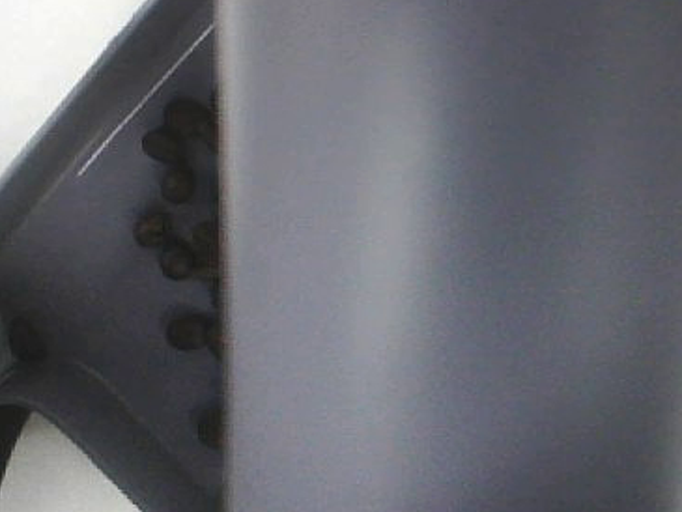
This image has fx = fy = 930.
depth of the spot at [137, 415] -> 22.0 cm
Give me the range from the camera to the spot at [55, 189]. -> 19.9 cm
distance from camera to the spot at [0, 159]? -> 22.4 cm
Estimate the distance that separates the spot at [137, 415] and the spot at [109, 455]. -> 1.1 cm
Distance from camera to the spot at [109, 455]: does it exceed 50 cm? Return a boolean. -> false
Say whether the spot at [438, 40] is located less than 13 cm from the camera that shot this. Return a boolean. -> true
